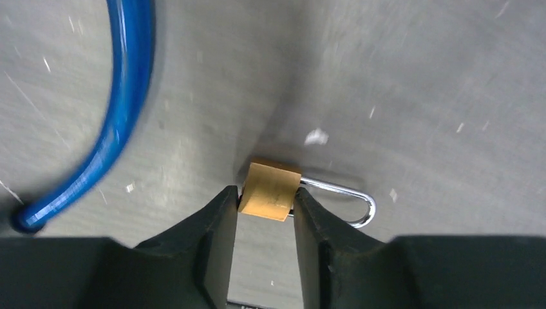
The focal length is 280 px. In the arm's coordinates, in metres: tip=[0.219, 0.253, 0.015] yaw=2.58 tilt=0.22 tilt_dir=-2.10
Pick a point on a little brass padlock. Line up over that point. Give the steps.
Little brass padlock: at (270, 187)
Going straight down, the gripper lands at: (263, 191)
Error right in the picture ≈ 0.003 m
Error up in the picture ≈ 0.009 m
Picture right, in the arm's axes = (cos(yaw), sin(yaw)) = (cos(2.58), sin(2.58)) = (-0.846, 0.533)
Picture up, in the arm's axes = (-sin(yaw), cos(yaw)) = (-0.533, -0.846)
Move = error right × picture right + error up × picture up = 0.003 × (-0.846, 0.533) + 0.009 × (-0.533, -0.846) = (-0.007, -0.006) m
New position = tip + move = (0.219, 0.253) + (-0.007, -0.006) = (0.212, 0.247) m
Length of the move = √((-0.007)² + (-0.006)²) = 0.009 m
Lined up before moving (within 0.02 m)? 0.009 < 0.02, so yes
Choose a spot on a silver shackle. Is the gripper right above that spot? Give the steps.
Silver shackle: at (351, 203)
Going straight down, the gripper lands at: (263, 191)
Error right in the picture ≈ 0.052 m
Error up in the picture ≈ -0.018 m
Picture right, in the arm's axes = (cos(yaw), sin(yaw)) = (cos(2.58), sin(2.58)) = (-0.846, 0.533)
Picture up, in the arm's axes = (-sin(yaw), cos(yaw)) = (-0.533, -0.846)
Move = error right × picture right + error up × picture up = 0.052 × (-0.846, 0.533) + (-0.018) × (-0.533, -0.846) = (-0.034, 0.043) m
New position = tip + move = (0.219, 0.253) + (-0.034, 0.043) = (0.185, 0.296) m
Length of the move = √((-0.034)² + 0.043²) = 0.055 m
Lined up (within 0.02 m)? 0.055 ≥ 0.02, so no
